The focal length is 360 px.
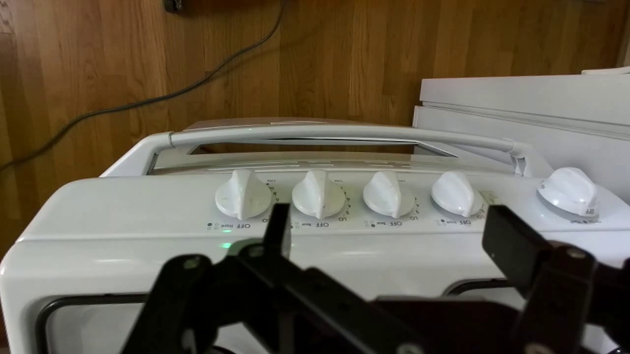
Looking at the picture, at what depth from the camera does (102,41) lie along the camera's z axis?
1.07 m

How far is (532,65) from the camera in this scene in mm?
1324

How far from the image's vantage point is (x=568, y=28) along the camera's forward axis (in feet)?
4.29

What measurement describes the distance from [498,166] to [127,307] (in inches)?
20.44

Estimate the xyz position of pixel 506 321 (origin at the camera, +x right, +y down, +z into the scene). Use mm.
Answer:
(46, 35, 88)

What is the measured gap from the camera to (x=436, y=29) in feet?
4.02

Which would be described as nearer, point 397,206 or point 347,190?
point 397,206

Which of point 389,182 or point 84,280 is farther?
point 389,182

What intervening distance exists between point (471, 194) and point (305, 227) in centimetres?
16.4

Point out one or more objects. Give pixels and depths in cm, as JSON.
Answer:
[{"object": "oven handle", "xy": [340, 132], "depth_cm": 45.4}]

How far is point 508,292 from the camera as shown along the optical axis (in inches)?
13.53

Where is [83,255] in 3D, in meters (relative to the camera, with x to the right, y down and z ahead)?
(-0.178, 0.059, 0.276)

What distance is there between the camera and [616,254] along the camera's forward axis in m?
0.34

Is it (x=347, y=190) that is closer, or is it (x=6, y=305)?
(x=6, y=305)

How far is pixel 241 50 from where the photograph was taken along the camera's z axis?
1.14 m

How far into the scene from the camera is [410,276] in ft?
1.03

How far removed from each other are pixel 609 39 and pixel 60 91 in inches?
74.48

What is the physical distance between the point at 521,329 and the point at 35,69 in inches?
53.61
